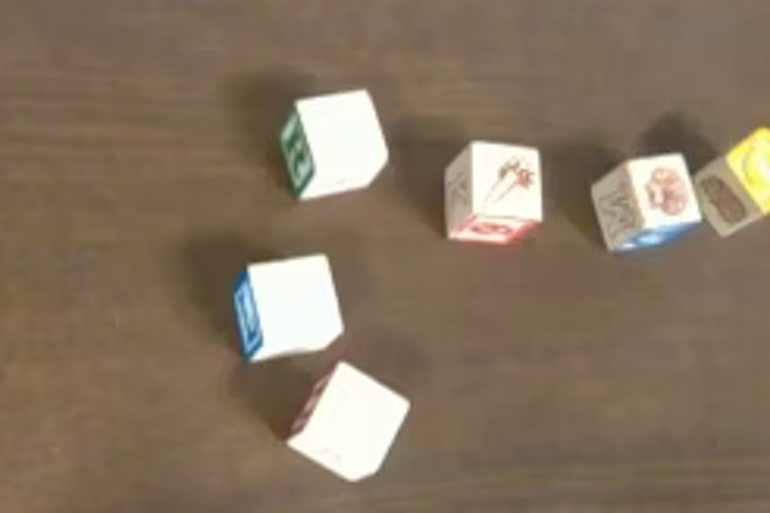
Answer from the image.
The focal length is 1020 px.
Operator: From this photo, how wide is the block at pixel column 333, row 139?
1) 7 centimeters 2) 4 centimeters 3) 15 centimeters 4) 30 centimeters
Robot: 2
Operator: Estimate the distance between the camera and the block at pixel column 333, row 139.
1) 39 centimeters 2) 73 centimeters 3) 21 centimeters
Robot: 1
